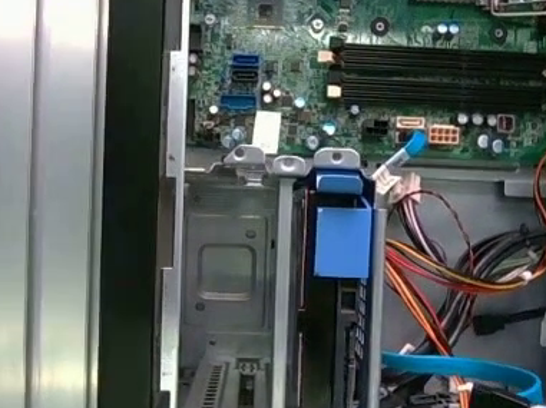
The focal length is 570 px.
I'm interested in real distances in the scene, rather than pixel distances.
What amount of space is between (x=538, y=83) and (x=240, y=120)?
0.623 feet

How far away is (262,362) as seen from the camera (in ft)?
1.17

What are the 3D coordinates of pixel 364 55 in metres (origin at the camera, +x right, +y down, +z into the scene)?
(0.057, -0.092, 0.351)

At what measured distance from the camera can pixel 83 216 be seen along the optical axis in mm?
370

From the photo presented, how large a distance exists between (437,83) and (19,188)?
0.28m

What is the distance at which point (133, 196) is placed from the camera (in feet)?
0.65

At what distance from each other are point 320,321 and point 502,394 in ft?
0.24

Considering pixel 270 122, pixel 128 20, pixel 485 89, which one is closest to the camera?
pixel 128 20

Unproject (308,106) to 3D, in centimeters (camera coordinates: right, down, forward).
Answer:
(2.2, -6.1, 35.5)

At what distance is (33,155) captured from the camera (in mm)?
369

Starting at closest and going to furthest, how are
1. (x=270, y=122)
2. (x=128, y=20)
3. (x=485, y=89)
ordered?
(x=128, y=20), (x=270, y=122), (x=485, y=89)

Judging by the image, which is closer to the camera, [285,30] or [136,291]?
[136,291]

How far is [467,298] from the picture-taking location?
0.32m

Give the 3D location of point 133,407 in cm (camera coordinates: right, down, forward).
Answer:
(-4.9, 7.1, 19.7)

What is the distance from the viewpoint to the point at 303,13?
35.6cm

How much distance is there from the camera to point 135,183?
19.7cm

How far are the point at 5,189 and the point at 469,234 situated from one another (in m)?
0.30

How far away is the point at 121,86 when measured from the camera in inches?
7.73

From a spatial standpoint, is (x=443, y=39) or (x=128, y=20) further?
(x=443, y=39)

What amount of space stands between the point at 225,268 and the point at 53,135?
0.464 feet

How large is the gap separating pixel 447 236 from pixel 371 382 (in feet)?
0.56

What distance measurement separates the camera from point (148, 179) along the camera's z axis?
197 millimetres

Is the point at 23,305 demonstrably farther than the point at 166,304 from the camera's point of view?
Yes
